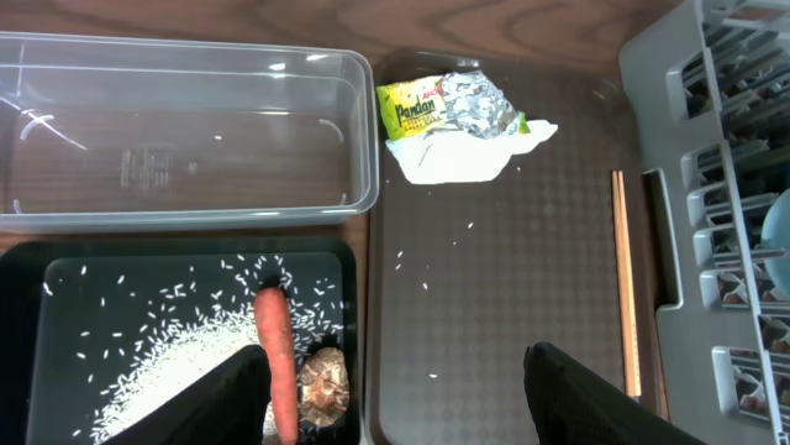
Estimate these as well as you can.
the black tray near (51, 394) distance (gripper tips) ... 368 mm
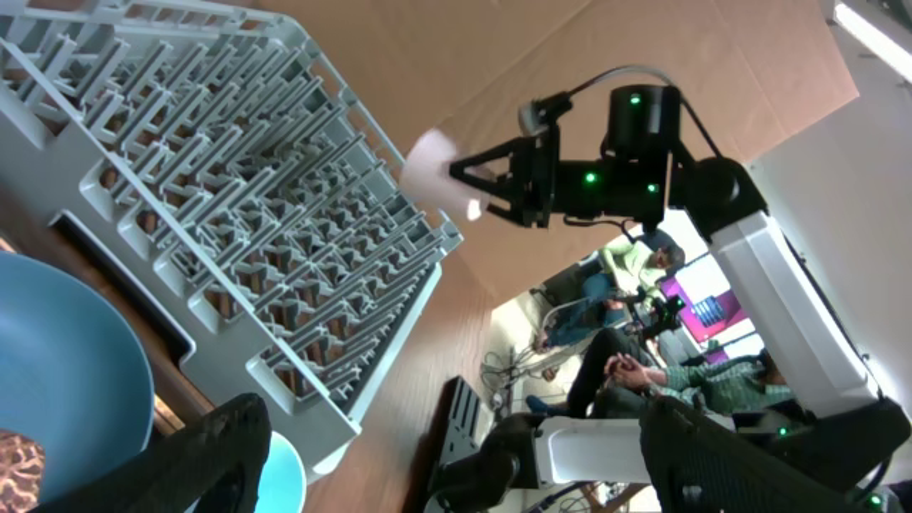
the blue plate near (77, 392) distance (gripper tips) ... 359 mm
